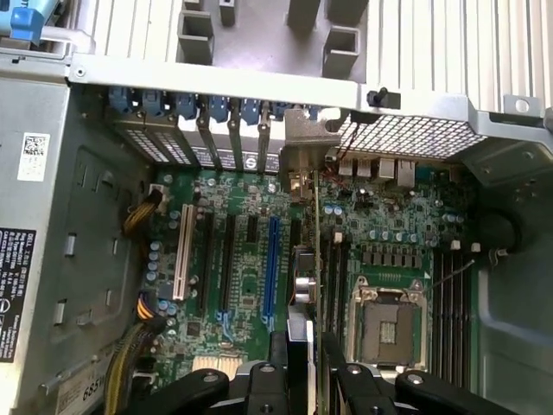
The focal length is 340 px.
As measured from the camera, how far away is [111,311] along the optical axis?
10.32 inches

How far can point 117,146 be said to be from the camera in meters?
0.249

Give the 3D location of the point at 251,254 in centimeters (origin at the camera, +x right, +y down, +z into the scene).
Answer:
(-2.4, 4.1, 32.4)

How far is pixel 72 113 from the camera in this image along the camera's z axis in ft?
0.610

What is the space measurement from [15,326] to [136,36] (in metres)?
0.321

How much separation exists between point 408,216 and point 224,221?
7.18 inches

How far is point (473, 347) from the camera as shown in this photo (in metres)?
0.325

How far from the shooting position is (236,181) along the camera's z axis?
33.2cm

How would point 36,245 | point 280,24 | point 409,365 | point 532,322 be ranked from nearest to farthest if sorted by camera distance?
point 36,245
point 532,322
point 409,365
point 280,24

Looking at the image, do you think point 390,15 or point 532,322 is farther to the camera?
point 390,15

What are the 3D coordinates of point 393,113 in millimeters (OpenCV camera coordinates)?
(67, -55, 192)

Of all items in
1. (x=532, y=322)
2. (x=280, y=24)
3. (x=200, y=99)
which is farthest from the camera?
(x=280, y=24)

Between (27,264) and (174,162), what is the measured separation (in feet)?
0.548

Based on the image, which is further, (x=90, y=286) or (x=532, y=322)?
(x=532, y=322)

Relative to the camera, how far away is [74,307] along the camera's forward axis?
20.7 cm

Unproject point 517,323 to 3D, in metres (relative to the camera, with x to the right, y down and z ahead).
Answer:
(0.206, 0.096, 0.287)

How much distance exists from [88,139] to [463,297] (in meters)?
0.347

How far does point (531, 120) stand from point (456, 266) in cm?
16.2

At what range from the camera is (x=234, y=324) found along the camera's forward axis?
1.029ft

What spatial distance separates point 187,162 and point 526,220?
30.0cm

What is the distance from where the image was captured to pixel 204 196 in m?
0.328

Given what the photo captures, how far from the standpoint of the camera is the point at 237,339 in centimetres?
31.2

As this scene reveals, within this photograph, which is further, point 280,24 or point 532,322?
point 280,24
